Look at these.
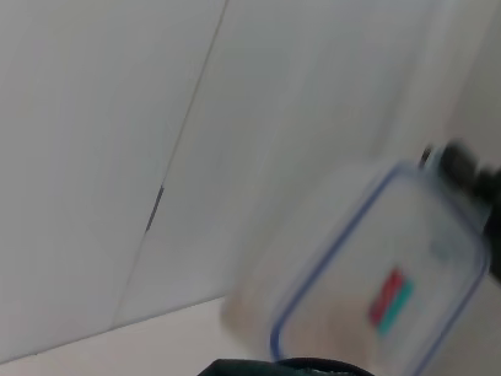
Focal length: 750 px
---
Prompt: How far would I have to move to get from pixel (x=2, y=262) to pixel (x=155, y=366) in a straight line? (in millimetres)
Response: 195

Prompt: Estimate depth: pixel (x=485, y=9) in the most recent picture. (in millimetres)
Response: 1388

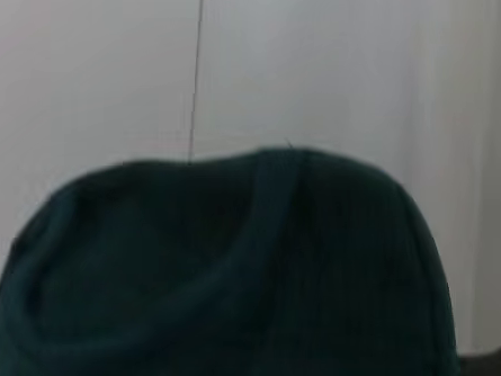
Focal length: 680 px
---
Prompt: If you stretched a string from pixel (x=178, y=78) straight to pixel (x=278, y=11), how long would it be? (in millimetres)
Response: 203

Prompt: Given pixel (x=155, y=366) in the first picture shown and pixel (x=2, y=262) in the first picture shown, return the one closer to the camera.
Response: pixel (x=2, y=262) in the first picture shown

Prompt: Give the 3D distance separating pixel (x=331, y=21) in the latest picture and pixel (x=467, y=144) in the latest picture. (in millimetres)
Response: 603

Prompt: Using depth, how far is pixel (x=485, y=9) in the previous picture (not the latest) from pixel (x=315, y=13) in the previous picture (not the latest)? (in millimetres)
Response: 745

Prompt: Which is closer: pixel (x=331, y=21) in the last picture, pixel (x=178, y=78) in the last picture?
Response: pixel (x=178, y=78) in the last picture

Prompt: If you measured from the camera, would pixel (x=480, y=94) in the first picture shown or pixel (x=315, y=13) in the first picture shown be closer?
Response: pixel (x=315, y=13) in the first picture shown

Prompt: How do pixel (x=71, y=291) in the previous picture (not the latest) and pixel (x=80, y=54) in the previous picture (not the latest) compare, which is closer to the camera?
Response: pixel (x=80, y=54) in the previous picture (not the latest)

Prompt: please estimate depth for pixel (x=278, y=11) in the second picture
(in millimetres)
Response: 827

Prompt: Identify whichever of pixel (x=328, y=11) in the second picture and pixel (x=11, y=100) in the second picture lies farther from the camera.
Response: pixel (x=328, y=11) in the second picture

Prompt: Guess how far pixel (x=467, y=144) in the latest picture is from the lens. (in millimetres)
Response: 1414

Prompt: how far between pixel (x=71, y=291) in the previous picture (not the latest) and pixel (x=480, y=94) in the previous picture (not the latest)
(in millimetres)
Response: 1104

